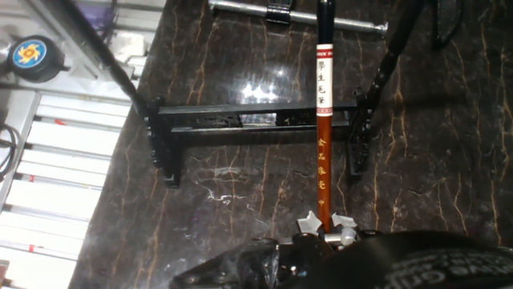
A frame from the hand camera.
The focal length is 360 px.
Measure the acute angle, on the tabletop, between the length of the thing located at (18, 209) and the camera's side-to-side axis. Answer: 10 deg
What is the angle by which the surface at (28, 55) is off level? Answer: 4 deg
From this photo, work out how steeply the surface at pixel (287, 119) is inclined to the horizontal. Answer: 88 deg
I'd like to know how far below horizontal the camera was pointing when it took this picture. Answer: 67 deg
